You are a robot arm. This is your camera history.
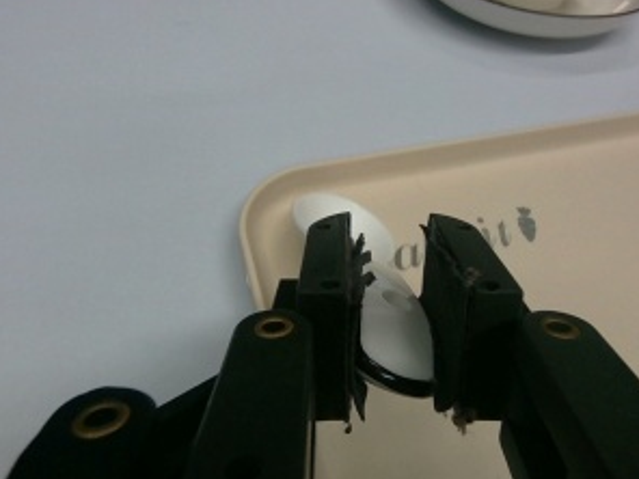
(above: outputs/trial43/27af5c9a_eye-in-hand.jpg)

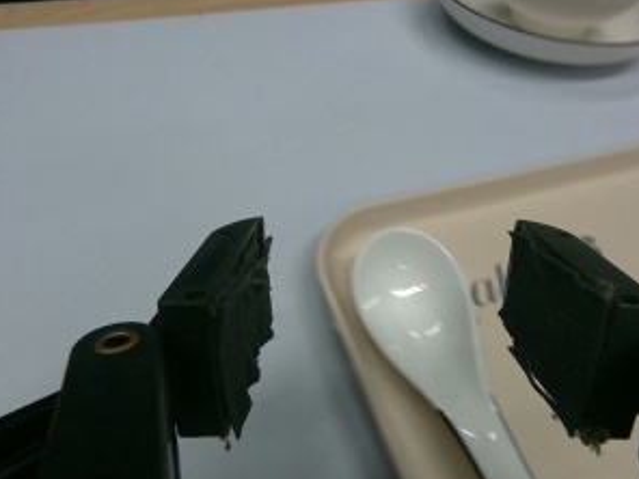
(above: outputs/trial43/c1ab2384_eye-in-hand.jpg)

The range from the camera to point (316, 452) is 151 mm.
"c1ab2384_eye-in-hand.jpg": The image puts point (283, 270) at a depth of 199 mm.
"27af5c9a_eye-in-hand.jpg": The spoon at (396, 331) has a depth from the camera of 97 mm.
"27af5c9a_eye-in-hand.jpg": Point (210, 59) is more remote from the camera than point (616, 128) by 39 mm.
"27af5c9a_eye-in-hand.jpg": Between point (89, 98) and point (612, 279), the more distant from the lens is point (89, 98).
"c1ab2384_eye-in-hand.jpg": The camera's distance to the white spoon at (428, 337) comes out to 169 mm.
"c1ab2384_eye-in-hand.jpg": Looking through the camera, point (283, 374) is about 168 mm away.
